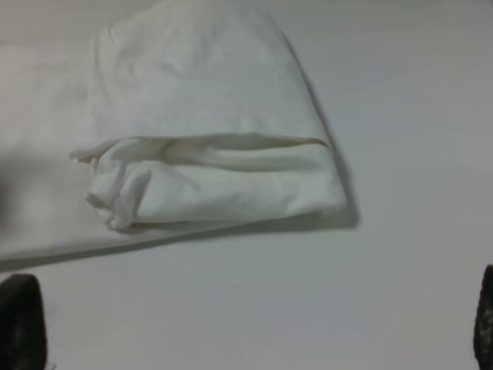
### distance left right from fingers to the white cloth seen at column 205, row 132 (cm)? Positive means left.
+3.1

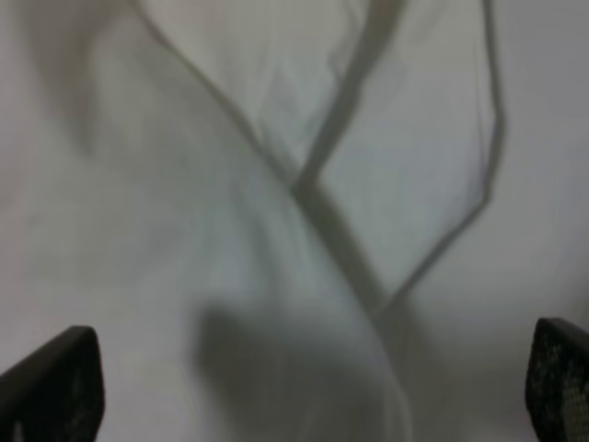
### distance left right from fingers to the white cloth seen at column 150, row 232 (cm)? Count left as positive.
+4.9

